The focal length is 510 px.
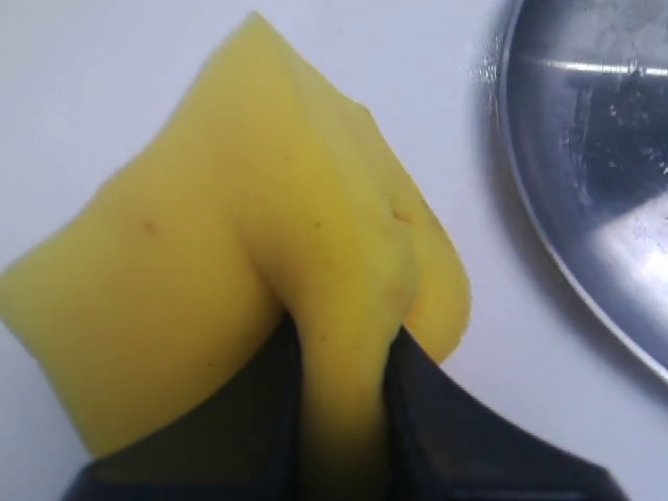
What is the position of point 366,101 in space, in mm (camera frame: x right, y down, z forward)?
(15, -56, 225)

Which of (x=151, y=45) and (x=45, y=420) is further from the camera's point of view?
(x=151, y=45)

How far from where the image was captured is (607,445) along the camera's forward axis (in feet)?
0.57

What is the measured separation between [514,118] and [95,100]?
0.629 ft

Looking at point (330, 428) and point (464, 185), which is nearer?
point (330, 428)

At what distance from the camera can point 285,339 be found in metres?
0.11

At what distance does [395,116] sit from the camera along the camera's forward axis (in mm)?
220

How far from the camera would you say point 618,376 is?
17.8 centimetres

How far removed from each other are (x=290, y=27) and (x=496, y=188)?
0.12 metres

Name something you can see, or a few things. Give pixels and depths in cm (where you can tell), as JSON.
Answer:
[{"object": "steel plate", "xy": [596, 157], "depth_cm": 19.5}, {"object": "yellow sponge", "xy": [262, 272]}]

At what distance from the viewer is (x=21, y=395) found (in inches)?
8.29

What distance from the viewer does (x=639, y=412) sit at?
0.570ft

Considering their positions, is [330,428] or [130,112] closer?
[330,428]

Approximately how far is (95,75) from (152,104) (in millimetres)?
38

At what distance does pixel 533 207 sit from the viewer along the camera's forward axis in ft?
0.62

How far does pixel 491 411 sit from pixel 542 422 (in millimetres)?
119

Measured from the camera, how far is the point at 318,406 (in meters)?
0.09

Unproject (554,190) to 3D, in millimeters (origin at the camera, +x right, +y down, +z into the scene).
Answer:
(82, -15, 192)
